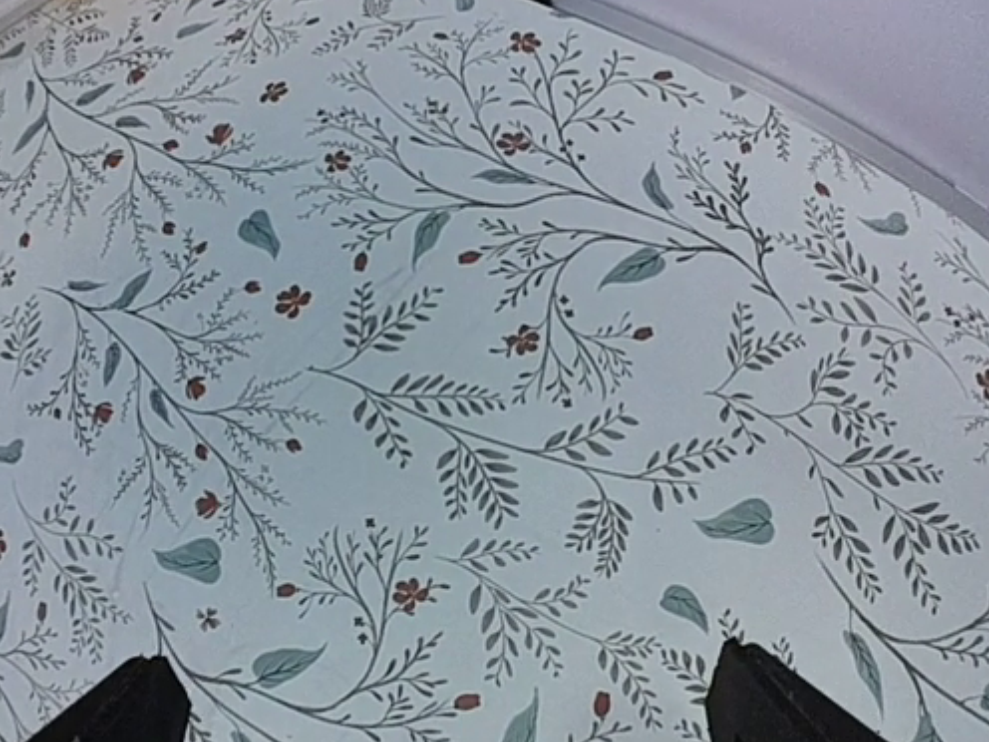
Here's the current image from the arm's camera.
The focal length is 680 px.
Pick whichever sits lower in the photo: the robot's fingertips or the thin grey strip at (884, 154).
The robot's fingertips are lower in the photo.
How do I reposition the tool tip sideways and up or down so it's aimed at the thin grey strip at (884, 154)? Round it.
Go 24 centimeters right and 5 centimeters up.
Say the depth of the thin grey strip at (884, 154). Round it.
30 centimeters, roughly.
